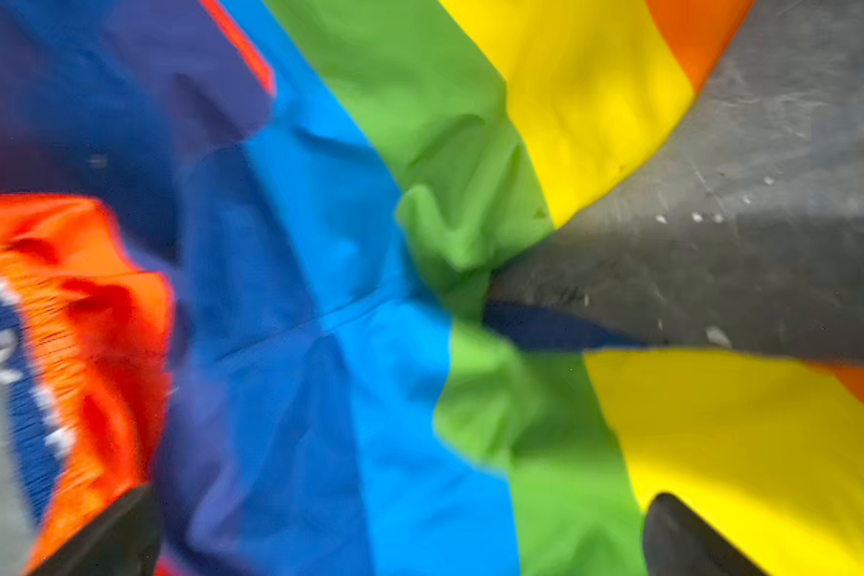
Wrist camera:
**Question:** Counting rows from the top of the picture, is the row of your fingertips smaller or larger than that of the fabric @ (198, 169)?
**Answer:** larger

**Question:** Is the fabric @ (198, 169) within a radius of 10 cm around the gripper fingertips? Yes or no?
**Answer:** no

